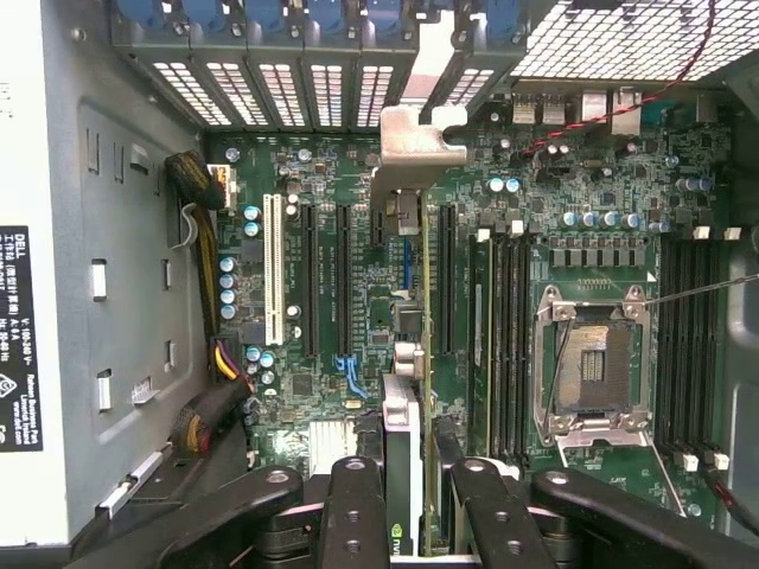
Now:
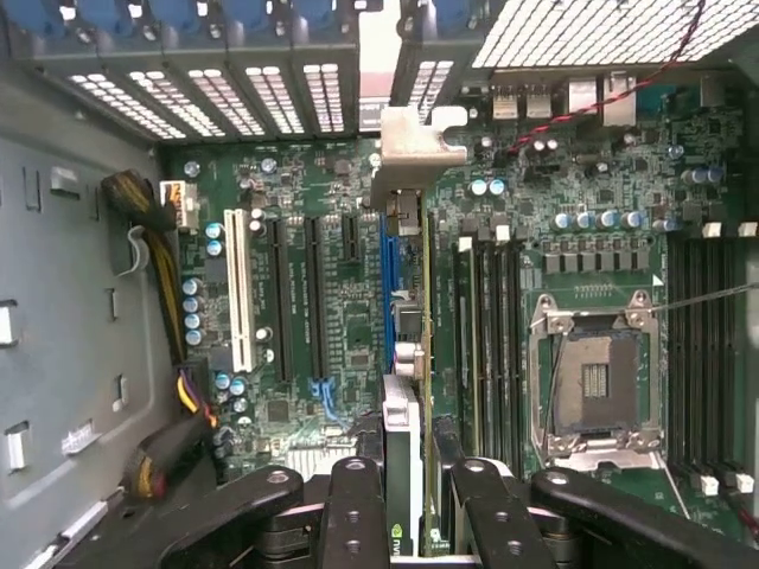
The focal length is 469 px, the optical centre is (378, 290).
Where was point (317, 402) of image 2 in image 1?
[339, 377]
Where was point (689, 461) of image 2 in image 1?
[673, 441]
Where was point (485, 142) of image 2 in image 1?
[504, 144]
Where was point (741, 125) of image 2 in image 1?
[729, 140]
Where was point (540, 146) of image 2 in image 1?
[553, 150]
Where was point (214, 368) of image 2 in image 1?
[244, 341]
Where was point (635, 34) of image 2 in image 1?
[645, 55]
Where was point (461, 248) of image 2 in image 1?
[480, 239]
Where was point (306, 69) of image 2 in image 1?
[365, 69]
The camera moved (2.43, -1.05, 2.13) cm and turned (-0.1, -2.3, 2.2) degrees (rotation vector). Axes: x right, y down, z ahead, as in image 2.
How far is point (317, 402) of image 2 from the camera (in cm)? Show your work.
Same point in image 1: (339, 377)
Lens distortion: small
With the camera's turn undone = (339, 377) rotated by (0.1, 2.3, -2.2) degrees = (361, 377)
Parallax in x = 361 − 317 = 44 px
Pixels from centre = 361 − 378 = -17 px
Depth = (focal length × move right − pixels from centre × move ahead) / parallax = (469 × 2.43 − (-17) × 2.13) / 44 = (1139.67 − (-36.21)) / 44 = 1175.88 / 44 = 26.7 cm
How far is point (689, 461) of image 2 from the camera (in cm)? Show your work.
Same point in image 1: (673, 441)
Lens distortion: small
With the camera's turn undone = (673, 441) rotated by (0.1, 2.3, -2.2) degrees = (706, 432)
Parallax in y = 432 − 461 = -29 px
Pixels from centre = 432 − 290 = 142 px
Depth = (focal length × move down − pixels from centre × move ahead) / parallax = (469 × (-1.05) − 142 × 2.13) / (-29) = (-492.45 − 302.46) / (-29) = -794.91 / (-29) = 27.4 cm
